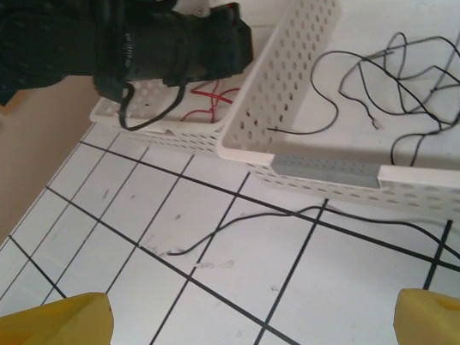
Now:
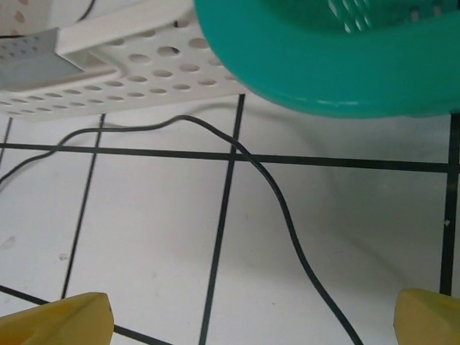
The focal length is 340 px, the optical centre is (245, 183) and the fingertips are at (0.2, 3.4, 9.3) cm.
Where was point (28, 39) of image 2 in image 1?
[356, 164]
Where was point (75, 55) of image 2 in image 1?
[383, 181]
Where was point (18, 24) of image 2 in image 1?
[279, 122]
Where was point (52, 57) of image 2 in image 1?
[372, 179]
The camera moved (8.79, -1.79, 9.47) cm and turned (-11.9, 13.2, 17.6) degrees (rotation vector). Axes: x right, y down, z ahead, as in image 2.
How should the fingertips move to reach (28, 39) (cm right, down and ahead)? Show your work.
Same point in image 1: (356, 164)
Lens distortion: small
With the camera's turn undone = (356, 164) rotated by (11.9, -13.2, -17.6) degrees = (256, 73)
Parallax in x = 256 - 28 = 228 px
Pixels from centre = 256 - 245 = 11 px
Depth = (focal length * move right - pixels from centre * move ahead) / parallax = (340 * 8.79 - 11 * 9.47) / 228 = (2988.6 - 104.17) / 228 = 2884.43 / 228 = 12.7 cm
Right of the camera = (x - centre x) * depth / focal length = (28 - 245) * 12.7 / 340 = -8.1 cm
Down from the camera = (y - centre y) * depth / focal length = (39 - 183) * 12.7 / 340 = -5.4 cm
From the fingertips = (right, down, depth) - fingertips = (-8.1, -5.4, 12.7) - (0.2, 3.4, 9.3) = (-8.3, -8.8, 3.4) cm
Between the fingers? no
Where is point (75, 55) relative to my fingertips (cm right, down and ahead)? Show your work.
Same point in image 1: (383, 181)
Lens distortion: small
With the camera's turn undone = (383, 181) rotated by (11.9, -13.2, -17.6) degrees = (285, 83)
Parallax in x = 285 - 75 = 210 px
Pixels from centre = 285 - 245 = 40 px
Depth = (focal length * move right - pixels from centre * move ahead) / parallax = (340 * 8.79 - 40 * 9.47) / 210 = (2988.6 - 378.8) / 210 = 2609.8 / 210 = 12.4 cm
Right of the camera = (x - centre x) * depth / focal length = (75 - 245) * 12.4 / 340 = -6.2 cm
Down from the camera = (y - centre y) * depth / focal length = (55 - 183) * 12.4 / 340 = -4.7 cm
From the fingertips = (right, down, depth) - fingertips = (-6.2, -4.7, 12.4) - (0.2, 3.4, 9.3) = (-6.4, -8.1, 3.1) cm
Between the fingers? no
